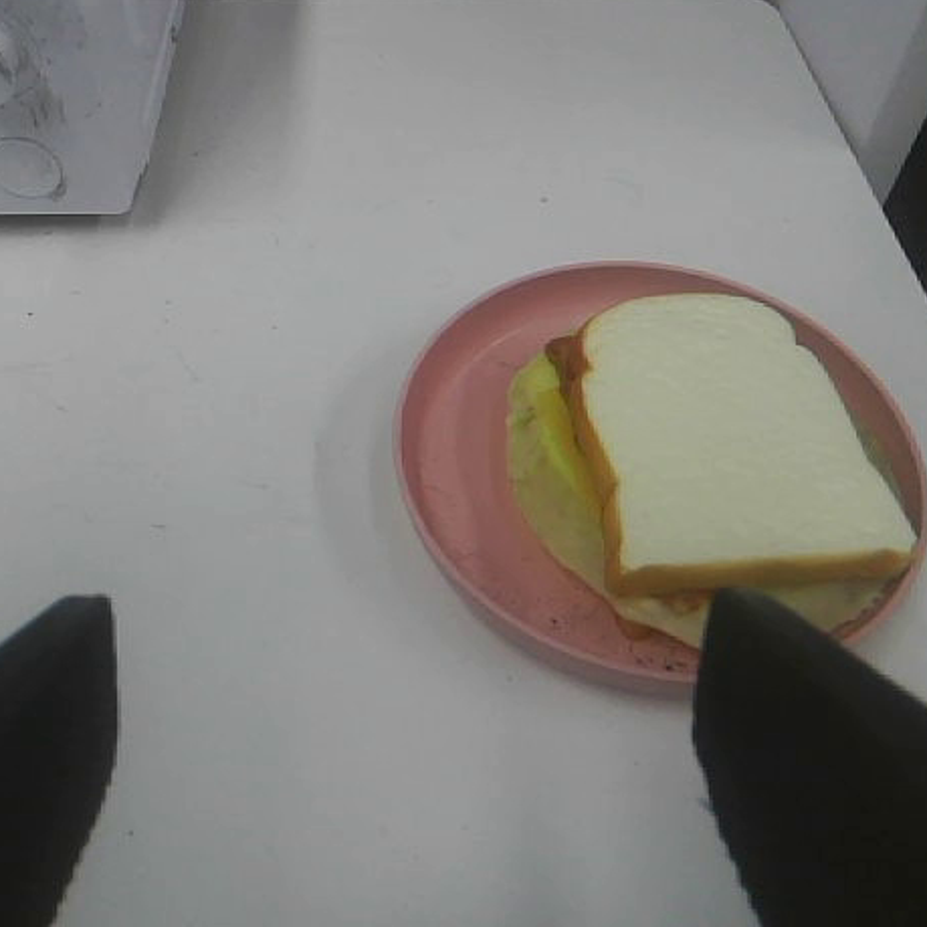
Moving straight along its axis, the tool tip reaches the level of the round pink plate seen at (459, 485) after 28.3 cm.
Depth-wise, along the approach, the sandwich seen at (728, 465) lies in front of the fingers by 23.9 cm.
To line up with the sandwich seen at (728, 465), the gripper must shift right.
